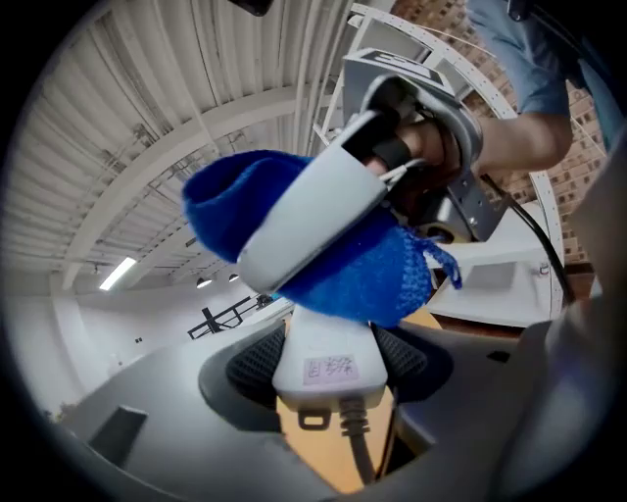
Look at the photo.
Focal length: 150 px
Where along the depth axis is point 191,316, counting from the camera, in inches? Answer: 132.7 inches from the camera.
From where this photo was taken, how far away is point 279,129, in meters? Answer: Its depth is about 1.838 meters.
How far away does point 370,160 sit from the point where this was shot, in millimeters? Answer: About 63 millimeters.
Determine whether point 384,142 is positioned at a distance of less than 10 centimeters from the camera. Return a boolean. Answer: True
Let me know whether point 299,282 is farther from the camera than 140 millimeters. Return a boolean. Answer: False
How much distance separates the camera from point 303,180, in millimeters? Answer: Close to 60 millimeters.
